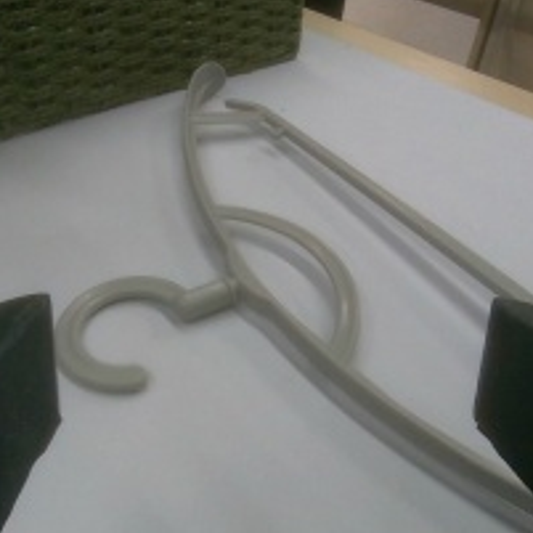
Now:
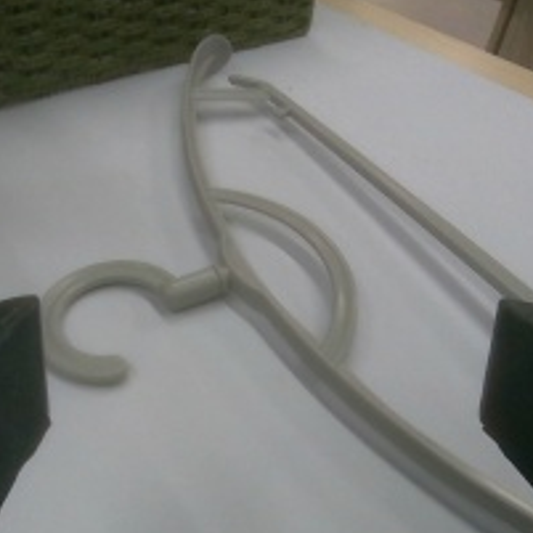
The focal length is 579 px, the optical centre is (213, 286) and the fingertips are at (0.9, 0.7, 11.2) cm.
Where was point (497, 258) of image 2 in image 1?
[492, 262]
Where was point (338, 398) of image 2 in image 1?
[348, 396]
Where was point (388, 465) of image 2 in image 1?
[399, 457]
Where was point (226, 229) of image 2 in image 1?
[232, 243]
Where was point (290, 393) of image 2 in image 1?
[302, 394]
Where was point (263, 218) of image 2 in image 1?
[267, 232]
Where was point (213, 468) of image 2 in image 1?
[231, 465]
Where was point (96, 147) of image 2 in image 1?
[103, 172]
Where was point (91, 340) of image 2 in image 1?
[110, 351]
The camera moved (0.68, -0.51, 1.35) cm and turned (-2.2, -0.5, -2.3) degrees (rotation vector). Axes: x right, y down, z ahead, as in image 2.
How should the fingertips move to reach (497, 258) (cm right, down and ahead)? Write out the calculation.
Same point in image 1: (492, 262)
Lens distortion: small
Without the rotation = (492, 262) rotated by (2.2, 0.5, 2.3) degrees = (500, 251)
Disparity in y = 251 - 258 = -7 px, too small to triangulate
Depth ≈ 27.7 cm
Right of the camera = (x - centre x) × depth / focal length = (497 - 213) × 27.7 / 579 = 13.6 cm
Down from the camera = (y - centre y) × depth / focal length = (258 - 286) × 27.7 / 579 = -1.3 cm
Offset = (right, down, depth) - fingertips = (13.6, -1.3, 27.7) - (0.9, 0.7, 11.2) = (12.7, -2.0, 16.5) cm
If I closed now, would that point be between the fingertips? no
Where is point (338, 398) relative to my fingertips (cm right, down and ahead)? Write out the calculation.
Same point in image 1: (348, 396)
Lens distortion: small
Without the rotation = (348, 396) rotated by (2.2, 0.5, 2.3) degrees = (348, 379)
Disparity in y = 379 - 398 = -19 px
Pixels from centre = 379 - 286 = 93 px
Depth = (focal length × move down - pixels from centre × move ahead) / disparity = (579 × (-0.51) - 93 × 1.35) / (-19) = (-295.29 - 125.55) / (-19) = -420.84 / (-19) = 22.1 cm
Right of the camera = (x - centre x) × depth / focal length = (338 - 213) × 22.1 / 579 = 4.8 cm
Down from the camera = (y - centre y) × depth / focal length = (398 - 286) × 22.1 / 579 = 4.3 cm
Offset = (right, down, depth) - fingertips = (4.8, 4.3, 22.1) - (0.9, 0.7, 11.2) = (3.9, 3.6, 10.9) cm
If I closed now, would that point be between the fingertips? no
